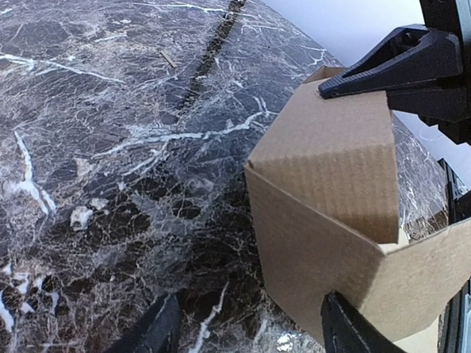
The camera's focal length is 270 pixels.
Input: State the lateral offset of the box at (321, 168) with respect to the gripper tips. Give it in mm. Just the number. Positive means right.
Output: 24
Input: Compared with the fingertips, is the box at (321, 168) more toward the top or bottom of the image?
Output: top
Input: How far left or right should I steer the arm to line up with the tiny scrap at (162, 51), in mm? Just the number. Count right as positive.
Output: -97
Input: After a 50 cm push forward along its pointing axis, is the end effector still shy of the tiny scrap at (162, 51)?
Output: no
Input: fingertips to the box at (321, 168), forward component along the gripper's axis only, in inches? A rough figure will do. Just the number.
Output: 1
